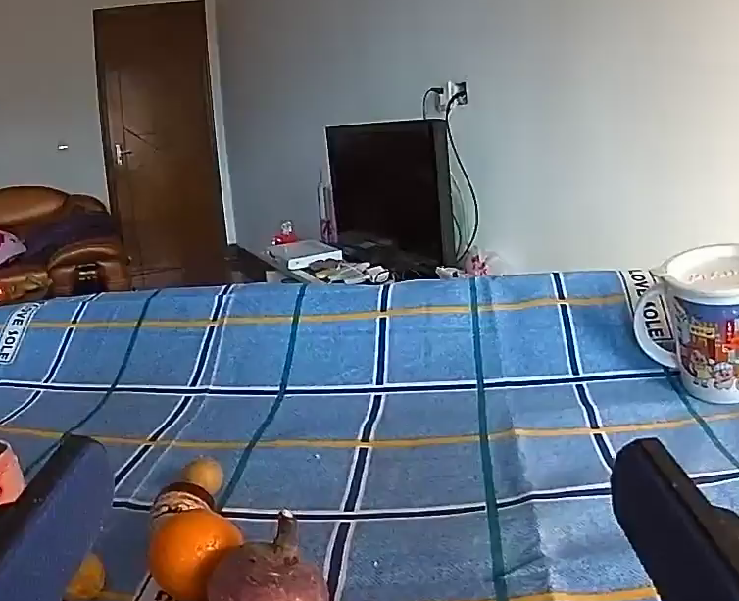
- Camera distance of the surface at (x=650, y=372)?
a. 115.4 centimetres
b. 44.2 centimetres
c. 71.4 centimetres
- b.
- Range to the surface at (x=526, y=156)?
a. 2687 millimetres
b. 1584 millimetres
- b.
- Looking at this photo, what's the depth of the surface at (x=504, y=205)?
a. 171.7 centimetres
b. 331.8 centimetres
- a.
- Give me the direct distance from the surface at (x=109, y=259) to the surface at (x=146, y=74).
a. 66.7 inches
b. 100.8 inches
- a.
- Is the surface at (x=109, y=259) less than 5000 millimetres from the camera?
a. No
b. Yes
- b.
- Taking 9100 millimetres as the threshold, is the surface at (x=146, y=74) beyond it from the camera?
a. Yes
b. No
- b.
